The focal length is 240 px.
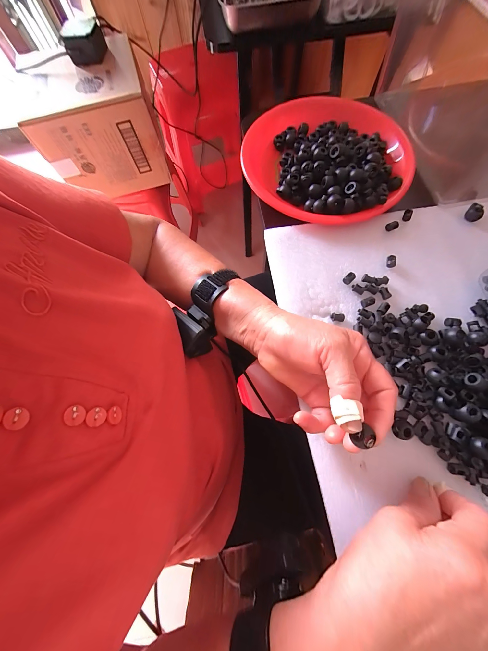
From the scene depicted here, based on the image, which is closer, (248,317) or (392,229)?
(248,317)

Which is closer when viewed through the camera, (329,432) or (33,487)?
(33,487)

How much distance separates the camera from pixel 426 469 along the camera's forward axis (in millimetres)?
218

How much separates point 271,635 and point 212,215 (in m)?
1.32

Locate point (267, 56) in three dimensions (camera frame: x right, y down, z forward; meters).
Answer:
(0.050, -0.568, 0.499)

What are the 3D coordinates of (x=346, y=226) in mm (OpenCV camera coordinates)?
(128, -124, 295)

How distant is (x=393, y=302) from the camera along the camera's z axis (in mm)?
268

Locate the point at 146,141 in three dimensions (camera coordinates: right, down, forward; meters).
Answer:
(-0.252, -0.475, 0.612)

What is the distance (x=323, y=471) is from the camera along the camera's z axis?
8.78 inches

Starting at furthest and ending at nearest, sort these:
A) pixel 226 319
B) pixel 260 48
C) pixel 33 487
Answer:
pixel 260 48
pixel 226 319
pixel 33 487

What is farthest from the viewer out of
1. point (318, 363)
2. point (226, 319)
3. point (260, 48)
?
point (260, 48)

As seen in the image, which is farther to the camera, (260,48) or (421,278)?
(260,48)

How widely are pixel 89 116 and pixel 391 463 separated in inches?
33.09

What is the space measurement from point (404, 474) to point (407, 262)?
0.23 m

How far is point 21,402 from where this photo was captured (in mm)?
140

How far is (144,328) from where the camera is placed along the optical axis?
20.5 centimetres

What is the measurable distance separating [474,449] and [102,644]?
0.31 m

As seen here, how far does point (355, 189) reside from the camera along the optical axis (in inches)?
11.34

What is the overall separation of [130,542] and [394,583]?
6.50 inches

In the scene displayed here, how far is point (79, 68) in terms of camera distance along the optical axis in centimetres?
55.7

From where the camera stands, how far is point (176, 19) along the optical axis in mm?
945

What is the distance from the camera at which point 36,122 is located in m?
0.52

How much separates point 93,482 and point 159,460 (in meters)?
0.04
